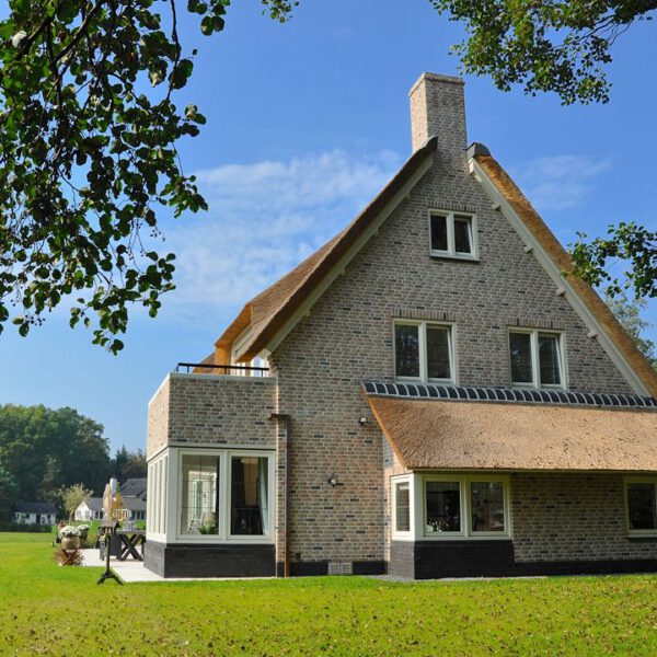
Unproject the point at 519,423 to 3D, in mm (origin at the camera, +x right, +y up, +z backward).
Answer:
(4096, -2030, -17875)

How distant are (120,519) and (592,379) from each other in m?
12.4

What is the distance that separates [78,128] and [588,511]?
50.8ft

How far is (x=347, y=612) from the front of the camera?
11.3 m

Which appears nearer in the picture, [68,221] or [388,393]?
[68,221]

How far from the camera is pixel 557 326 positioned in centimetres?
2039

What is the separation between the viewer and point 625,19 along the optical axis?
15734 millimetres

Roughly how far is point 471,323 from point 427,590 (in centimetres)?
746

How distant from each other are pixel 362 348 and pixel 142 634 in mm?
9807

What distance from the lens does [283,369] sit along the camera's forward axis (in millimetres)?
17812

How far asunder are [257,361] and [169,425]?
3.54 metres

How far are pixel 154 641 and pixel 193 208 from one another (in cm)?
545

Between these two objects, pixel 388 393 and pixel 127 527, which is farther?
pixel 127 527

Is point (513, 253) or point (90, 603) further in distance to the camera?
point (513, 253)

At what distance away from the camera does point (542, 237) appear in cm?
2052

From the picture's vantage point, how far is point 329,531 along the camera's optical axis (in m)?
17.4

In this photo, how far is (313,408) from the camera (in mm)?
17875

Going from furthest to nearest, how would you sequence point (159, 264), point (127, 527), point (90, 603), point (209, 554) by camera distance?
point (127, 527) > point (209, 554) > point (90, 603) > point (159, 264)

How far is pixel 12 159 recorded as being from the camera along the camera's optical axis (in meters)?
6.03

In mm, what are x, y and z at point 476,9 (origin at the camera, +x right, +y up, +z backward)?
(2989, 6429, -16797)

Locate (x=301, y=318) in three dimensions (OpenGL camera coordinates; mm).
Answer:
(-581, 225, -18062)

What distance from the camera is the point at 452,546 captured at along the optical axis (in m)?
16.7

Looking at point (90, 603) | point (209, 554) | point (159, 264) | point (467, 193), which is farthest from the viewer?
point (467, 193)
